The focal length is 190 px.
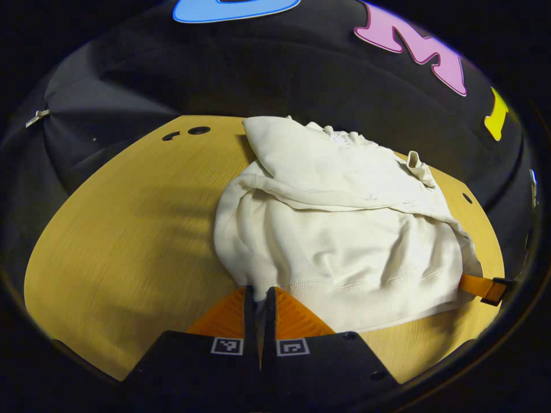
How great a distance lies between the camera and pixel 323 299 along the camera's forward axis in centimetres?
12.7

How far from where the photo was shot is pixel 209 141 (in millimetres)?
329

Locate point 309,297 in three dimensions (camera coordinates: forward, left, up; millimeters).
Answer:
(126, -28, -81)

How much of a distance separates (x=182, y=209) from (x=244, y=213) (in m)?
0.077

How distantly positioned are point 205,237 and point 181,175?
0.431 ft

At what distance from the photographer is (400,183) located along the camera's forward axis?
28.8 cm

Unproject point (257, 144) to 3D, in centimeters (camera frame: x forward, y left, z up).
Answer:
(27.5, 2.7, 11.1)

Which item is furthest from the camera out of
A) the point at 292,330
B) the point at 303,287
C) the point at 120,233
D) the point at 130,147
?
the point at 130,147

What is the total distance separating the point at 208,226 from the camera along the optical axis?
185 mm

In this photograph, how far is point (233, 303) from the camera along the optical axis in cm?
10.3

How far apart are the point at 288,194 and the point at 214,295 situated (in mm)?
141

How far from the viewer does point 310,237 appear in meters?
0.184

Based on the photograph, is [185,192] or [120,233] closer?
[120,233]

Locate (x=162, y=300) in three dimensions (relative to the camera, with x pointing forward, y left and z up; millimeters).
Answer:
(118, 98, -94)

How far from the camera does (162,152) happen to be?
28.8 cm

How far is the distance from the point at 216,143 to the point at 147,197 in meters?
0.182

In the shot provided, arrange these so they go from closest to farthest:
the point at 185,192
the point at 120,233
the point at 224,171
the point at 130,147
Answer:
the point at 120,233, the point at 185,192, the point at 224,171, the point at 130,147

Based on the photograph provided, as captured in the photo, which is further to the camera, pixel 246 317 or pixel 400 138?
pixel 400 138

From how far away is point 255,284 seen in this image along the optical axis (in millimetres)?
134

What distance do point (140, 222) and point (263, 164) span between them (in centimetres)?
18.4

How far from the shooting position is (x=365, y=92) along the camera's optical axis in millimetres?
307

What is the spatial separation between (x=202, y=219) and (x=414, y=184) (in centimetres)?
37.7
